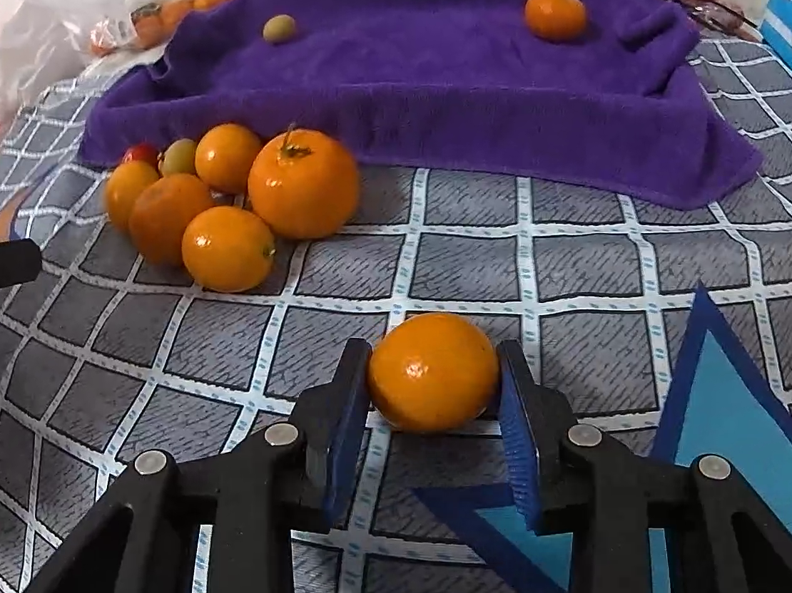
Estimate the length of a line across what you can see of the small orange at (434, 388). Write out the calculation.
Real size ≈ 2.9 cm
Endpoints: (427, 313), (438, 431)
Apparent size = sqrt((438 - 427)^2 + (431 - 313)^2) = 119 px
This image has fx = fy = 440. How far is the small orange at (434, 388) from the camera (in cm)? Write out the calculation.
Depth = focal length * real size / apparent size = 440 * 2.9 / 119 = 10.7 cm
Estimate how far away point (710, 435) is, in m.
0.10
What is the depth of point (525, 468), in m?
0.07
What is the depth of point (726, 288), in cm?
12.8
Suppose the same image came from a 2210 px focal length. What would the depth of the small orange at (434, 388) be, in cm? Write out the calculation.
Depth = focal length * real size / apparent size = 2210 * 2.9 / 119 = 53.9 cm
